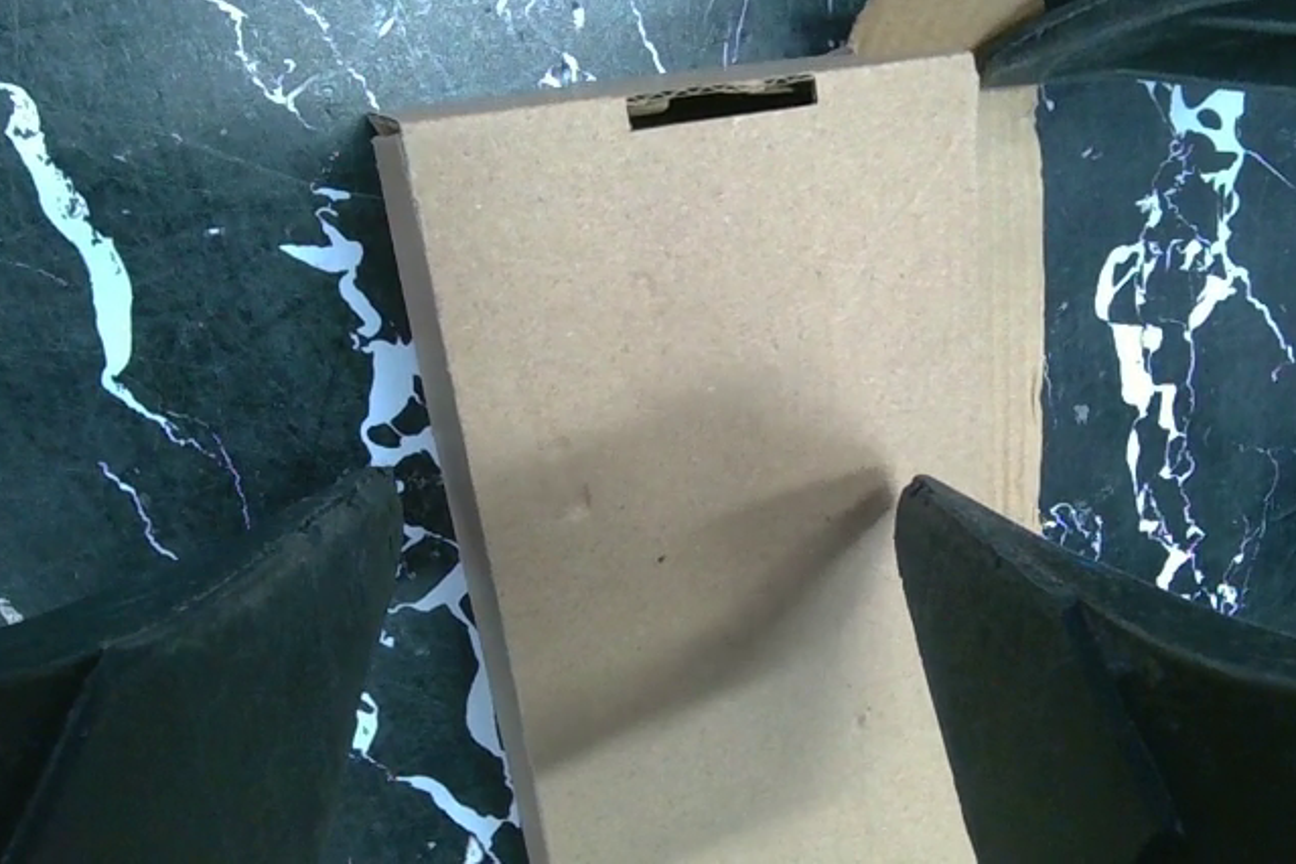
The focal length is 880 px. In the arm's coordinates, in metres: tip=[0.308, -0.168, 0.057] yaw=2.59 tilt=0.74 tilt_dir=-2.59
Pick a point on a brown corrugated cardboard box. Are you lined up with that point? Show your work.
Brown corrugated cardboard box: at (727, 297)
Going straight down, the gripper lands at: (645, 489)
Error right in the image ~ 0.007 m
Error up in the image ~ 0.034 m
Image right, in the arm's axes = (cos(yaw), sin(yaw)) = (cos(2.59), sin(2.59)) = (-0.852, 0.524)
Image up, in the arm's axes = (-sin(yaw), cos(yaw)) = (-0.524, -0.852)
Move = error right * image right + error up * image up = 0.007 * (-0.852, 0.524) + 0.034 * (-0.524, -0.852) = (-0.024, -0.025) m
Target = tip + move = (0.308, -0.168) + (-0.024, -0.025) = (0.284, -0.193) m
Length of the move = sqrt((-0.024)**2 + (-0.025)**2) = 0.035 m
Lined up (within 0.02 m)? 0.035 >= 0.02, so no
